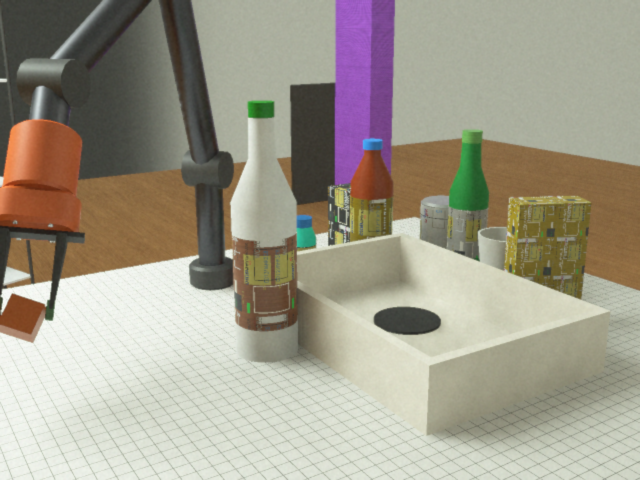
From the viewpoint of this photo, the box at [548, 241] is 92.9 cm away.
Along the camera's viewing axis, the cube at [22, 318] is 71.2 cm out.
The distance between the lens and the spot at [47, 67] is 81.1 cm.
